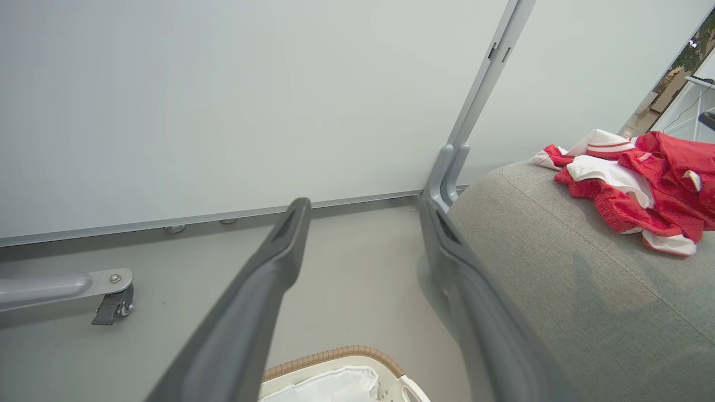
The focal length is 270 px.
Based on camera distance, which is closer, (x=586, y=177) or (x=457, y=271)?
(x=457, y=271)

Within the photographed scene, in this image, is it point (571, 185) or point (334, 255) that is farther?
point (334, 255)

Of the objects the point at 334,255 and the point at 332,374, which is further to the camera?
the point at 334,255

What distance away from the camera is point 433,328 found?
0.557m

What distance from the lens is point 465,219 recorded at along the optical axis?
49.7cm

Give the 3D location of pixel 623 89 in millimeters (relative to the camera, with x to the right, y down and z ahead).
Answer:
(1024, -392, 1002)

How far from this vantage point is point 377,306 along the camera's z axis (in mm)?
571

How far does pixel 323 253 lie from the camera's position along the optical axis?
650 mm

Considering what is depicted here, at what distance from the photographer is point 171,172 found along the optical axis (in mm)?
475

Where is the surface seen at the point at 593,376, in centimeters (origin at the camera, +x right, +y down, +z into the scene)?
(30.2, 24.0, 32.9)

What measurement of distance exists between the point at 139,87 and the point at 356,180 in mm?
457

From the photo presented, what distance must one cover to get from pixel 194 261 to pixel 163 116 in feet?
0.996

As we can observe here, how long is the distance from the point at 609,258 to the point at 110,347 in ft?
2.428

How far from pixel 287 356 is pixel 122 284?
295 mm

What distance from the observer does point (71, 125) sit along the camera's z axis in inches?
14.49

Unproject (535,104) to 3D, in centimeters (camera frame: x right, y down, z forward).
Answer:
(53.8, -26.4, 81.3)

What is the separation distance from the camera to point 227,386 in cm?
5.2

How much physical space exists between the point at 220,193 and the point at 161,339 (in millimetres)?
272

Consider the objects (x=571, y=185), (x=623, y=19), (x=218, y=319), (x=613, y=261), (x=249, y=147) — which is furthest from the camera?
(x=623, y=19)

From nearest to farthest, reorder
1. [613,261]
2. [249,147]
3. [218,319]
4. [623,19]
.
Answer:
1. [218,319]
2. [613,261]
3. [249,147]
4. [623,19]

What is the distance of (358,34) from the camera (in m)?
0.468

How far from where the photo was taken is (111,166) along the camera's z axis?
42.5 centimetres

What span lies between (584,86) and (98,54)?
1216 millimetres
